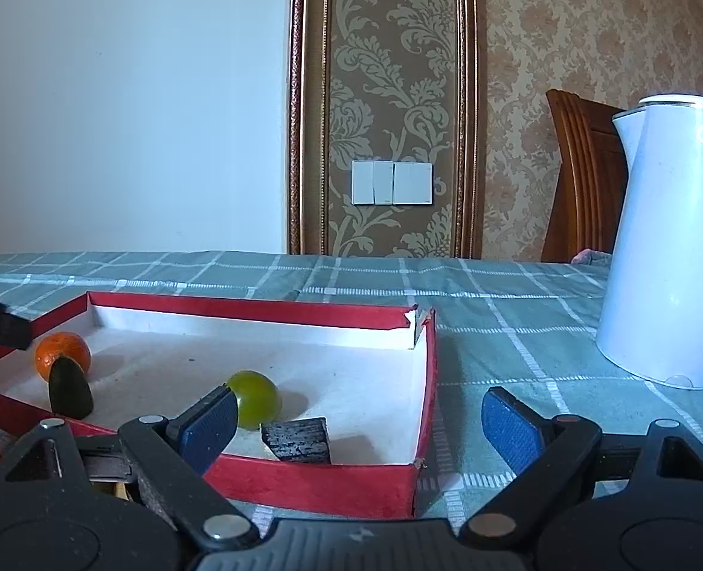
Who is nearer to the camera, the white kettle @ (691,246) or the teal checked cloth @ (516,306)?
white kettle

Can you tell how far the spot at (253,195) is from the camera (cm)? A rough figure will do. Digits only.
94

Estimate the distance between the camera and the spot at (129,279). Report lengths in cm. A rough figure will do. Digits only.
55

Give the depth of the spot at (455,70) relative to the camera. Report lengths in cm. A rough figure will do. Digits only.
88

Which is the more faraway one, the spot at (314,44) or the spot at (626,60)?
spot at (626,60)

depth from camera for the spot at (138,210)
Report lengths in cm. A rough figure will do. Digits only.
90

